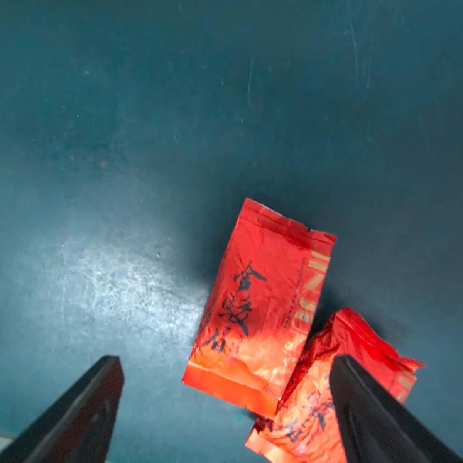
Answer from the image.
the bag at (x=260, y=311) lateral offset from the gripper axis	right: 2.1 cm
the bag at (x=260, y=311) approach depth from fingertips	4.0 cm
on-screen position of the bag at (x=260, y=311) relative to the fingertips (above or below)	above
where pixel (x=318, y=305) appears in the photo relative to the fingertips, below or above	above
